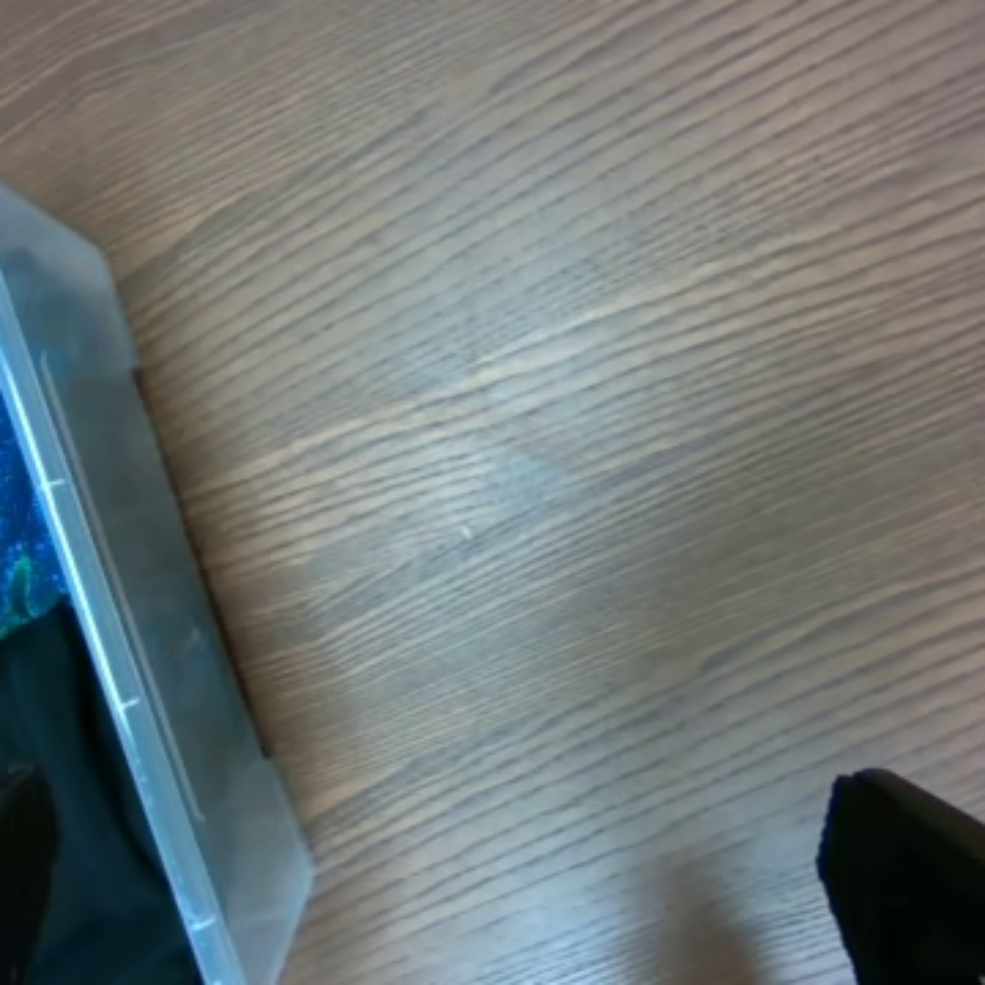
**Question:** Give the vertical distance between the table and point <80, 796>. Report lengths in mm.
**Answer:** 123 millimetres

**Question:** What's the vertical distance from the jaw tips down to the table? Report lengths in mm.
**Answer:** 325 millimetres

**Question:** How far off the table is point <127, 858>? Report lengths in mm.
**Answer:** 116 millimetres

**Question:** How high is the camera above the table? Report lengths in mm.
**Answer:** 417 millimetres

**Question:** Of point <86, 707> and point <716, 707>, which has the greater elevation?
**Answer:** point <86, 707>

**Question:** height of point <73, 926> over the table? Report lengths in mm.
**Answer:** 108 millimetres

